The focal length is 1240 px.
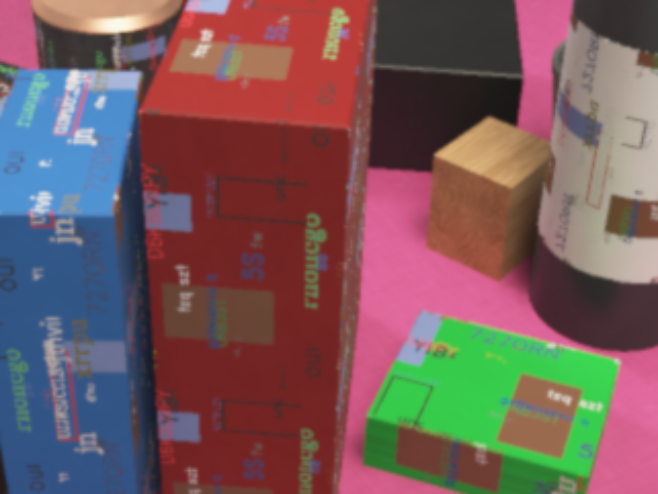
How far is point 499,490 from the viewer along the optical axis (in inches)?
18.83

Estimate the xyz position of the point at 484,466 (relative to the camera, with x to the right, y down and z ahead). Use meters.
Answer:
(0.060, 0.084, 0.474)

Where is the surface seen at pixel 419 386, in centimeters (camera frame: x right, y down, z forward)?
(3.6, 5.6, 49.5)

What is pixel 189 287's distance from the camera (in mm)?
374

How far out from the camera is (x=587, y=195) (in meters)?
0.521

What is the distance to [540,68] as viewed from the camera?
2.562 ft

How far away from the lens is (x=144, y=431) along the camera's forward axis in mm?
430

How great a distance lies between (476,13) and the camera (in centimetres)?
69.6

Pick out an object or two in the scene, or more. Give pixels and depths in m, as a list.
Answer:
- box [492,417]: 0.482 m
- block [488,197]: 0.578 m

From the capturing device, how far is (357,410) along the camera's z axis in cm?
52.4

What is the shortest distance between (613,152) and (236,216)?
206 mm

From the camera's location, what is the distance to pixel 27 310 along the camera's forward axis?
363 millimetres
